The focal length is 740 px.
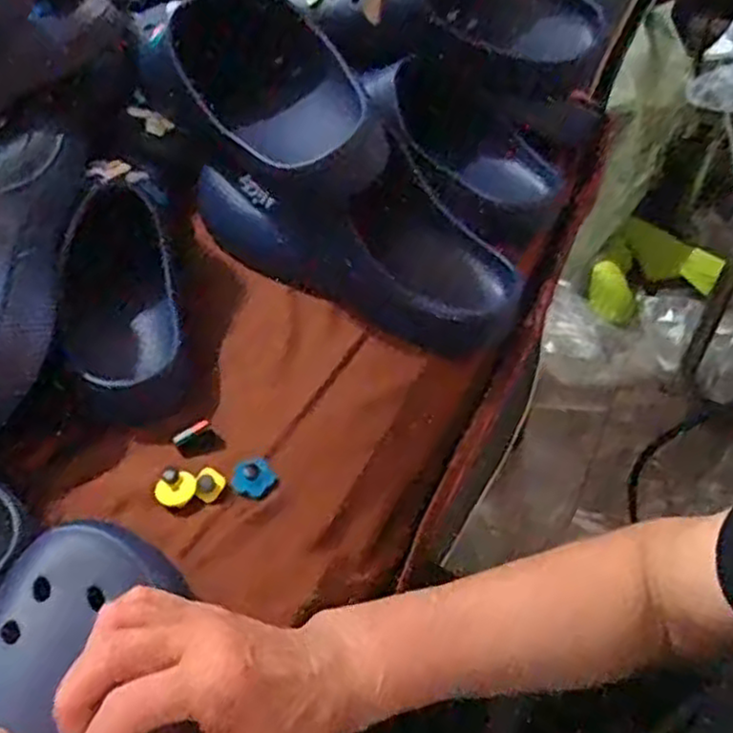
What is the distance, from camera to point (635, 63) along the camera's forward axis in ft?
4.107

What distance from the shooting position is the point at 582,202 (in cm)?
67.5

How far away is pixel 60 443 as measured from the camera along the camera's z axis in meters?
0.456

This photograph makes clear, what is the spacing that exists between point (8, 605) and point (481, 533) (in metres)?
0.877

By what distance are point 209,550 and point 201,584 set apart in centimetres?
2.1

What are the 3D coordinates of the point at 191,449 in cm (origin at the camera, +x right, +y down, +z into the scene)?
(-11.3, 5.3, 47.3)

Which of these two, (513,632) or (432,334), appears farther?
(432,334)

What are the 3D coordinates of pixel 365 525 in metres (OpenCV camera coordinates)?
(-0.001, 0.097, 0.454)

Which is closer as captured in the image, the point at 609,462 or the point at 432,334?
the point at 432,334

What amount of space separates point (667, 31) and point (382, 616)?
135.2cm

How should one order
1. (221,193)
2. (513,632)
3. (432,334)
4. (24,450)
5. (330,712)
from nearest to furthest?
(330,712) < (513,632) < (24,450) < (432,334) < (221,193)

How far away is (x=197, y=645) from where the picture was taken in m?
0.309

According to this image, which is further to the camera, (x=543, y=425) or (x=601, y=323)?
(x=601, y=323)

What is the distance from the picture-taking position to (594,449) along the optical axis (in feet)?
4.072

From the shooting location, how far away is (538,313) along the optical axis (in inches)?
24.70

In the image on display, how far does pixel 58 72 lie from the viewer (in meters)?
0.577

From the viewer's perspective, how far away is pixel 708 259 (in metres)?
1.409

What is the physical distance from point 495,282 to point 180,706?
0.364 m

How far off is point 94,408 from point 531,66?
0.454 m

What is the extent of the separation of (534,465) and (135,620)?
96.7 cm

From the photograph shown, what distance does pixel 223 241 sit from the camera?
2.010ft

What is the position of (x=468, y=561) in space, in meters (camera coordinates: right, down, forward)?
(0.149, 0.288, 1.110)

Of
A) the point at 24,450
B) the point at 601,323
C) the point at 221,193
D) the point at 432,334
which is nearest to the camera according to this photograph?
the point at 24,450
